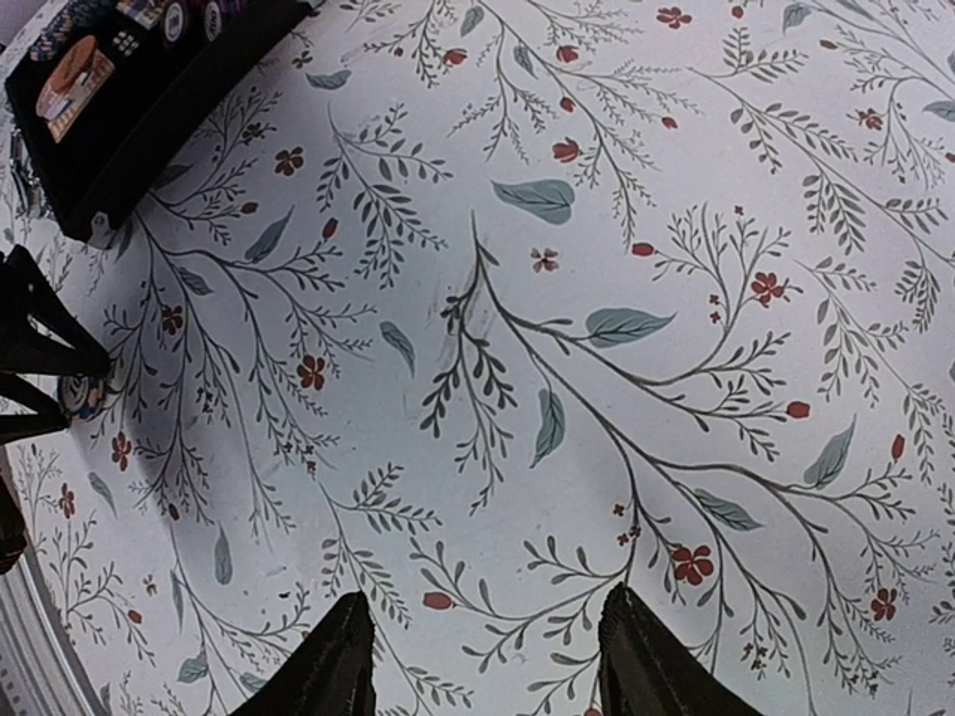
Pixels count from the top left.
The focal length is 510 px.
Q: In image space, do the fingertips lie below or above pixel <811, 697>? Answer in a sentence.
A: In the photo, the fingertips are above pixel <811, 697>.
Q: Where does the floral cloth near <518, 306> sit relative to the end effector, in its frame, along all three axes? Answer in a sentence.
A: The move is 13 millimetres to the right, 23 millimetres up and 116 millimetres forward.
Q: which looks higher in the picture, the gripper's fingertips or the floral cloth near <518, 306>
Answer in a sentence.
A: In the picture, the floral cloth near <518, 306> appears higher than the gripper's fingertips.
